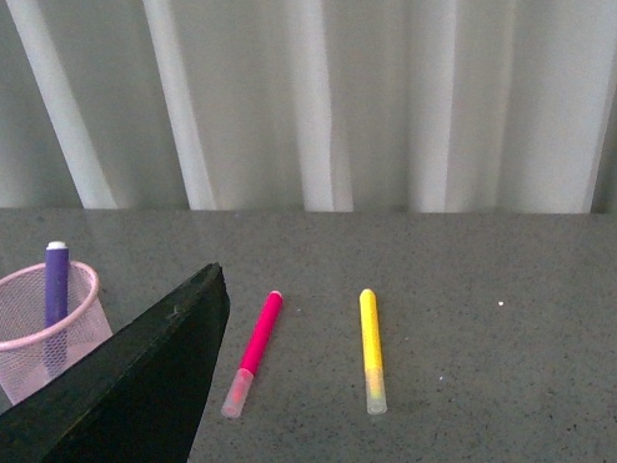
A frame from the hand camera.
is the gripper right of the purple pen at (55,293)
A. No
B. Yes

B

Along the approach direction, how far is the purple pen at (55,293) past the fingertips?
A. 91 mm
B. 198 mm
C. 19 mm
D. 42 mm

B

